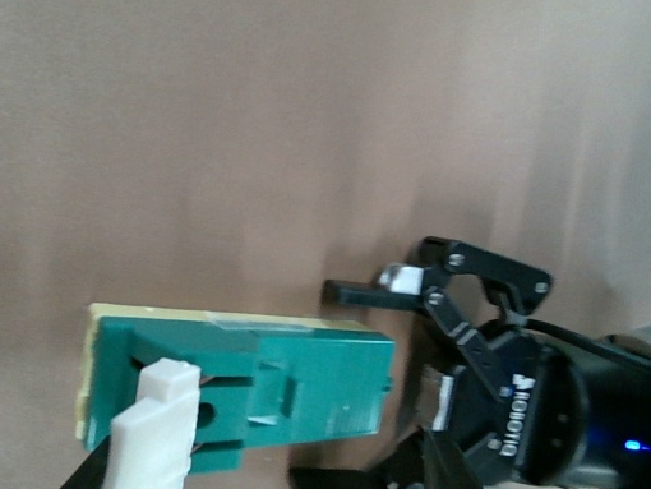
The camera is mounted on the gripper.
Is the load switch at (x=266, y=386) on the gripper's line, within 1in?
yes

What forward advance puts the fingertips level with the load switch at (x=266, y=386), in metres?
0.016

